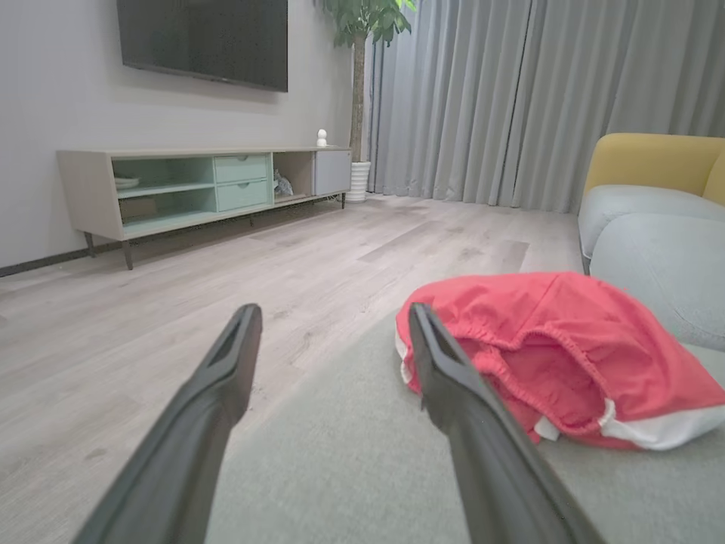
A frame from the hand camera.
### How much deeper does the spot at column 18, row 248 sit in the image than the spot at column 41, row 305? Use a full sentence.
Subtracting the depth of the spot at column 41, row 305 from that of the spot at column 18, row 248 gives 0.8 ft.

### How far back from the lens is the spot at column 664, row 137? Use a full sentence.
The depth of the spot at column 664, row 137 is 7.8 ft.

### Please estimate how far the spot at column 18, row 248 lies from the spot at column 278, row 333. Use a full sentence.
As the crow flies, the spot at column 18, row 248 to the spot at column 278, row 333 is 4.4 ft.

### what is distance of the spot at column 84, row 51 to the camera
Use a full sentence.
The z-distance from the camera to the spot at column 84, row 51 is 5.1 ft.

### what is distance of the spot at column 278, row 333 to the camera
Use a full sentence.
Seen from the camera, the spot at column 278, row 333 lies at a depth of 3.8 ft.

